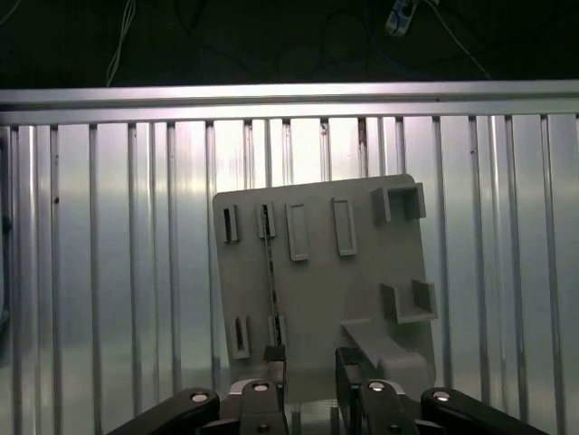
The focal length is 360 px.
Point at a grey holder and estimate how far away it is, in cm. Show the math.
Position in the image: (353, 287)
Endpoints: (223, 305), (430, 284)
Span in the image = sqrt((430 - 223)**2 + (305 - 284)**2) = 208 px
True span ~ 19.9 cm
Depth = focal length * true span / span in the image = 360 * 19.9 / 208 = 34.4 cm
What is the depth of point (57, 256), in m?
0.360
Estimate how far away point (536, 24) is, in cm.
124.4
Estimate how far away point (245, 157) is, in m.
0.372
